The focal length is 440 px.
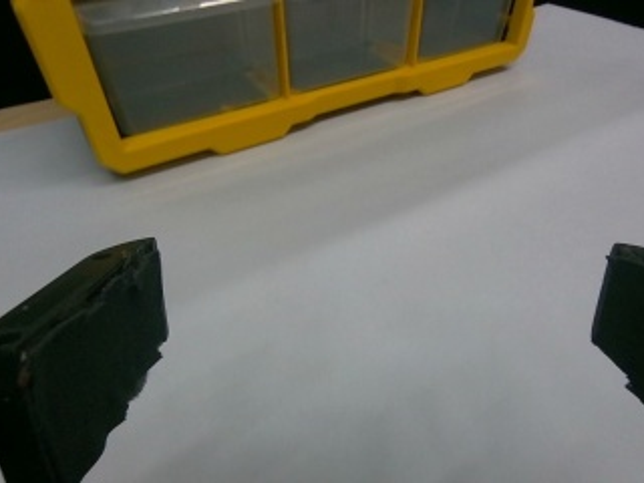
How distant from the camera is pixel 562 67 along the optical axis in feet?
1.414

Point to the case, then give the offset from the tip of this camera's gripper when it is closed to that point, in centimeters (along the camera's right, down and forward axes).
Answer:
(264, 69), offset (-5.4, -12.8, 19.4)

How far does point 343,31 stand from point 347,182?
0.120 meters

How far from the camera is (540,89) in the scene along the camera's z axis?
1.298 ft

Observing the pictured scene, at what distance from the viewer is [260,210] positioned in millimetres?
270

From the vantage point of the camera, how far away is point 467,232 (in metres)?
0.253

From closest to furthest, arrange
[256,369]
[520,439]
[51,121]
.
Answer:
[520,439], [256,369], [51,121]

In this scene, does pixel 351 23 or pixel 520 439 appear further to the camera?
pixel 351 23

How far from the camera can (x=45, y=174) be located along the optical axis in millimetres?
302

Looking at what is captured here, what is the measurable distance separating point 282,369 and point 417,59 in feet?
0.965

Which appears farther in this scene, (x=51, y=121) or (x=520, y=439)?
(x=51, y=121)

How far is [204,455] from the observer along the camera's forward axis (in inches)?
6.48

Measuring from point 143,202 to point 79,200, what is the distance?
41 millimetres

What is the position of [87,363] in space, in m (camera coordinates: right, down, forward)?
(-0.035, 0.018, 0.067)

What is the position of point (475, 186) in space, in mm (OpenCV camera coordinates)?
(102, -37, 286)

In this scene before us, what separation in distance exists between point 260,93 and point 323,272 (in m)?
0.155

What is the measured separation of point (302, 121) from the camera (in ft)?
1.102

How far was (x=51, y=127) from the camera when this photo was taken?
34.9cm
